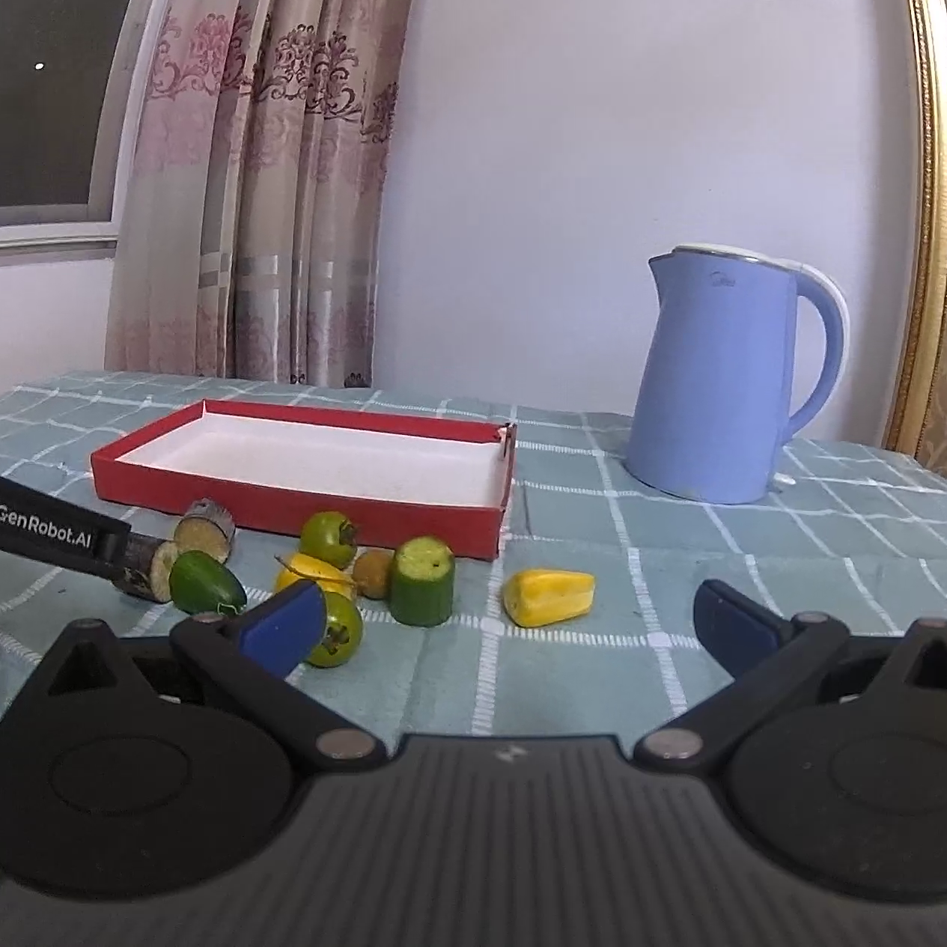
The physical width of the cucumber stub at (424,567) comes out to 33 mm.
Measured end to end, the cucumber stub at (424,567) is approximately 47 mm.
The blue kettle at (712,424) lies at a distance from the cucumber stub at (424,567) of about 313 mm.
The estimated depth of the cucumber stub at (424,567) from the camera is 274 mm.
